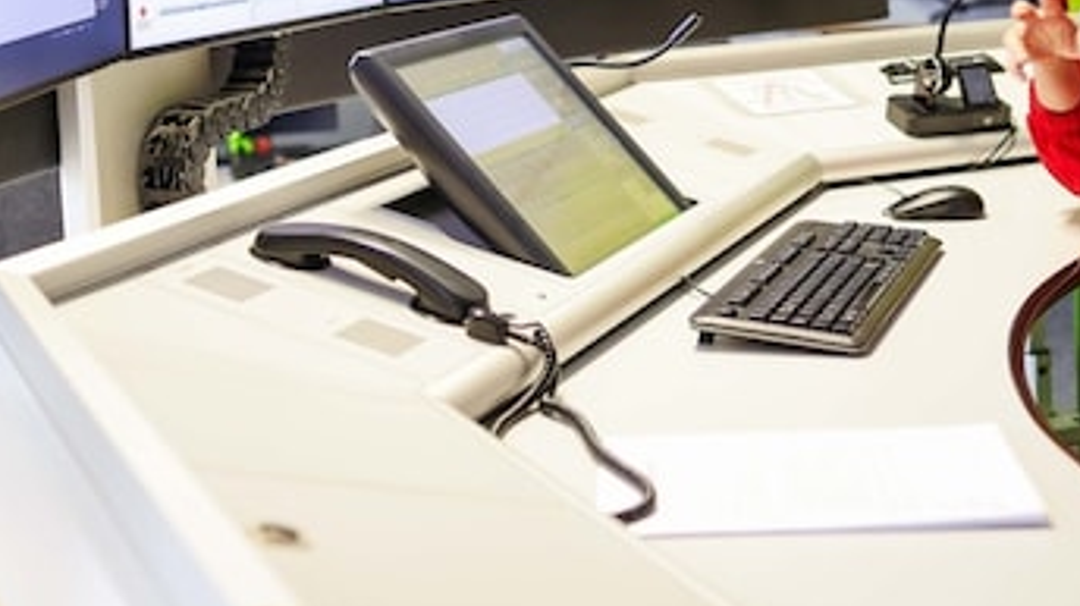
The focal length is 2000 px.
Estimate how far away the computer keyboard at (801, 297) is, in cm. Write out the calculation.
Edges: (691, 325), (942, 246)
Physical span ≈ 21.6 cm
Apparent span = sqrt((942 - 691)^2 + (325 - 246)^2) = 263 px
Depth = focal length * physical span / apparent span = 2000 * 21.6 / 263 = 164.3 cm
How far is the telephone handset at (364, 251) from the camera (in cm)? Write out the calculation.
Edges: (259, 230), (490, 308)
Physical span ≈ 17.8 cm
Apparent span = sqrt((490 - 259)^2 + (308 - 230)^2) = 244 px
Depth = focal length * physical span / apparent span = 2000 * 17.8 / 244 = 145.9 cm
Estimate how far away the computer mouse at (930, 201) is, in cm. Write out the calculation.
Edges: (886, 207), (984, 204)
Physical span ≈ 9.7 cm
Apparent span = sqrt((984 - 886)^2 + (207 - 204)^2) = 98 px
Depth = focal length * physical span / apparent span = 2000 * 9.7 / 98 = 198.0 cm
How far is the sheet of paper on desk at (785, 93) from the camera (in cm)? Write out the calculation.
Edges: (713, 80), (857, 103)
Physical span ≈ 17.6 cm
Apparent span = sqrt((857 - 713)^2 + (103 - 80)^2) = 146 px
Depth = focal length * physical span / apparent span = 2000 * 17.6 / 146 = 241.1 cm
